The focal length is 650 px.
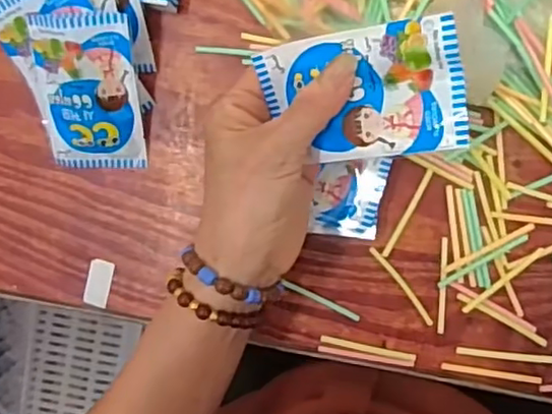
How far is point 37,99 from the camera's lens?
0.434 m

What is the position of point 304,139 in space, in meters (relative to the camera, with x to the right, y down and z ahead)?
(0.014, -0.033, 0.321)

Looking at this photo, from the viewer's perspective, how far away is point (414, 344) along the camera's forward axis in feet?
1.396

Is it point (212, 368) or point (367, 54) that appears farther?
point (212, 368)

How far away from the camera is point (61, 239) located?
1.497 feet

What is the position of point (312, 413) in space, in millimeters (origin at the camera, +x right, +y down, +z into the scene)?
(25, 143, 453)

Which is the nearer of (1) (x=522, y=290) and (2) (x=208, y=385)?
(2) (x=208, y=385)

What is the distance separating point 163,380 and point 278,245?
0.096 metres

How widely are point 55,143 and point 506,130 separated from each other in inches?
11.81

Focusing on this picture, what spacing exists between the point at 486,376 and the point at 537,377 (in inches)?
1.24

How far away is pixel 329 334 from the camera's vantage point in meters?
0.433

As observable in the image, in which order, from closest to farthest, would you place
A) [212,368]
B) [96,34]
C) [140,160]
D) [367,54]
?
[367,54] → [212,368] → [96,34] → [140,160]

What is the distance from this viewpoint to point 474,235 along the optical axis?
0.413 metres

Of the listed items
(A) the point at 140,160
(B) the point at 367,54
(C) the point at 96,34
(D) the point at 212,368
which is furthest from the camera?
(A) the point at 140,160

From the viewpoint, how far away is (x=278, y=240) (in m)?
0.331

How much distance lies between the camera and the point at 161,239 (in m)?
0.450

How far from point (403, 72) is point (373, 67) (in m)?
0.015

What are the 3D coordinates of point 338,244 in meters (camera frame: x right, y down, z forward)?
(0.041, 0.025, 0.428)

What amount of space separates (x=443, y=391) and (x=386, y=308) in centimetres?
9.1

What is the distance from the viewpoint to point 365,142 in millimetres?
326

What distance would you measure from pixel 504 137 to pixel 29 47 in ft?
1.011

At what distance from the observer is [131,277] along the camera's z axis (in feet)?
1.486
